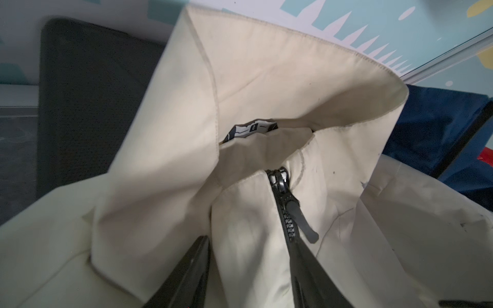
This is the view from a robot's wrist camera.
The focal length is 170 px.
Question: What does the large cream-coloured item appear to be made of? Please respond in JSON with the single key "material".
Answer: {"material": "fabric"}

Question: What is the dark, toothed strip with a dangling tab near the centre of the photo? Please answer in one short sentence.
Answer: It is a zipper with a pull tab.

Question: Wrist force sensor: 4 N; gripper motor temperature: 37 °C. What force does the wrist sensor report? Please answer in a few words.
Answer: It reports 4 N.

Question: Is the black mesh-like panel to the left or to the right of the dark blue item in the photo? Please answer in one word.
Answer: Left

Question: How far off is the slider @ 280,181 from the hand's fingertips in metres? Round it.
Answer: about 0.04 meters

